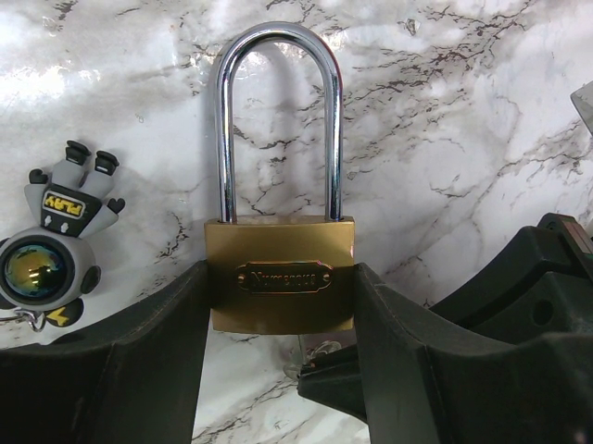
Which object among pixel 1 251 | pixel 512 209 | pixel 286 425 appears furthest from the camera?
pixel 512 209

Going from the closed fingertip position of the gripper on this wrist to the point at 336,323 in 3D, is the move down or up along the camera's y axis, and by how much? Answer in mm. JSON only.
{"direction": "down", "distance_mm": 20}

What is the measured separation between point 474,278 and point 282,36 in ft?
0.385

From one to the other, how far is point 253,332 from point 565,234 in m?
0.119

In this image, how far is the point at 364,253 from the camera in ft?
0.607

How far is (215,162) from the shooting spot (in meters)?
0.142

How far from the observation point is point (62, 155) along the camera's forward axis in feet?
0.396

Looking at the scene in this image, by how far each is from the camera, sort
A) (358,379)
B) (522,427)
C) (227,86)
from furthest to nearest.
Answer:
(358,379) → (227,86) → (522,427)

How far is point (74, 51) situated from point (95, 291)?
0.084m

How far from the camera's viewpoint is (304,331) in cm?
14.4

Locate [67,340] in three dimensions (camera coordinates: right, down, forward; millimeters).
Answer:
(-47, 23, 72)

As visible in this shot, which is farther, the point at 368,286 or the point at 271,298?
the point at 271,298

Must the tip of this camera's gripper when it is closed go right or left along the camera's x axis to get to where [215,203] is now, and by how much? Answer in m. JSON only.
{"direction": "left", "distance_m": 0.027}

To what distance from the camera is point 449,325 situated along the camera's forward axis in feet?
0.276

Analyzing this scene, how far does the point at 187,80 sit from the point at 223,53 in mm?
17

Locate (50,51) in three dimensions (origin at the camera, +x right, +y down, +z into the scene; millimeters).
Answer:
(-77, -55, 112)

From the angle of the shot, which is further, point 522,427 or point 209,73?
point 209,73

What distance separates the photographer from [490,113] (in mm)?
192

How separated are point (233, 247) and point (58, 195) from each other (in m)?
0.058

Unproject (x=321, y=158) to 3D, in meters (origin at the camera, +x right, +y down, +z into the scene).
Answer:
(0.010, -0.030, 0.160)

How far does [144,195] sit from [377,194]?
105mm

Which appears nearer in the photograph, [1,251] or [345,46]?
[1,251]

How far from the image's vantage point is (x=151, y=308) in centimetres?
9.6

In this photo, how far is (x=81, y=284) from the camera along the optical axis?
114mm

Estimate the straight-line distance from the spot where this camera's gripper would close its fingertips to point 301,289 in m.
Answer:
0.014

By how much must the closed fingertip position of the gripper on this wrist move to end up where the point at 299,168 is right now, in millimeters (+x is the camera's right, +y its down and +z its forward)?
(7, -44, 8)

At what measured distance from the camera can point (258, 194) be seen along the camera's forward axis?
0.153 metres
